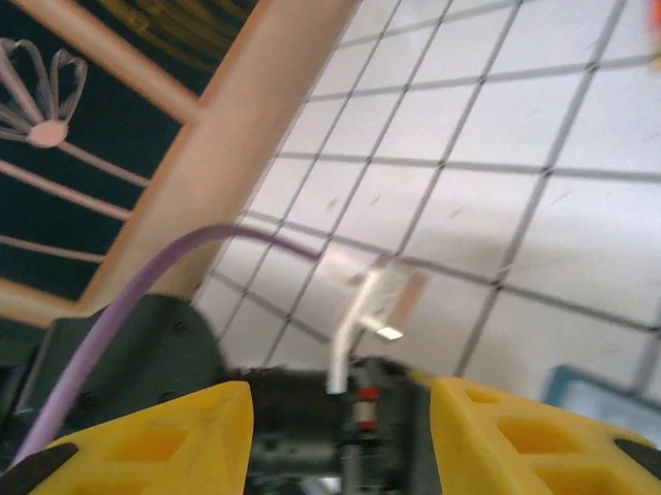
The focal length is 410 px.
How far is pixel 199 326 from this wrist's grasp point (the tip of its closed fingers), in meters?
0.083

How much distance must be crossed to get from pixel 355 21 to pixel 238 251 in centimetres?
40.8

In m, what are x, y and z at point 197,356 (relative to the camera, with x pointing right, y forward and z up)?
(-0.049, 0.151, -0.039)

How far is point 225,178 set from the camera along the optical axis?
0.666m

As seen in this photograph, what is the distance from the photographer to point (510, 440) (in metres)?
0.070

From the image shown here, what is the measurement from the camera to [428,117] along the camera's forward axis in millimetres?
434

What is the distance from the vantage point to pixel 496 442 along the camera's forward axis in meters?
0.063

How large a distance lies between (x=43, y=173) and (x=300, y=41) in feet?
1.469

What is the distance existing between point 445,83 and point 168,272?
48.5 centimetres

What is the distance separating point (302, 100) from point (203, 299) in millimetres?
341

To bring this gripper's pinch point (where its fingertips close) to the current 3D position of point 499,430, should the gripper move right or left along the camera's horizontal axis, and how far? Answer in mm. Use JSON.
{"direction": "right", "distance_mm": 26}

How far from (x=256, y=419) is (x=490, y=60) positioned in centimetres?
40.1

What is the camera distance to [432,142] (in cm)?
41.4

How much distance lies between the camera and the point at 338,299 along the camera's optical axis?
40.7 centimetres

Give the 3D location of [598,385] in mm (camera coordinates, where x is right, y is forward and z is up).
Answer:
(156, 235, -78)

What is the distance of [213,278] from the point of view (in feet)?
1.923

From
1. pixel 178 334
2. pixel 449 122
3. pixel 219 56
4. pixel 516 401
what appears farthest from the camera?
pixel 219 56

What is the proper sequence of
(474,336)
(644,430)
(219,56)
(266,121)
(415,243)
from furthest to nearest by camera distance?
(266,121) > (219,56) > (415,243) > (474,336) > (644,430)

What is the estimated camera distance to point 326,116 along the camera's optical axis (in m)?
0.572

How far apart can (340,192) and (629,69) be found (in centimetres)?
28.4

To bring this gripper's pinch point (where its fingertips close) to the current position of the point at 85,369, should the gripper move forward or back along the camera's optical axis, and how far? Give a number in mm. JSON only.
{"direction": "forward", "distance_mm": 40}

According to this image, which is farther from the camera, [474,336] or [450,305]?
[450,305]

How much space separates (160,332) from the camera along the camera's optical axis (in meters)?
0.154

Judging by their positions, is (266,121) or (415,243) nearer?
(415,243)

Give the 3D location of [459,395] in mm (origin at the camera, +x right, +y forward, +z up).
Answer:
(25, 79, -28)

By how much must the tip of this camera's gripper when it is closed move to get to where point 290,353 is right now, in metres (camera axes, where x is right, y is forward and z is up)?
(-0.043, 0.325, -0.070)

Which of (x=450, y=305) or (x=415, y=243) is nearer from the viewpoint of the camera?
(x=450, y=305)
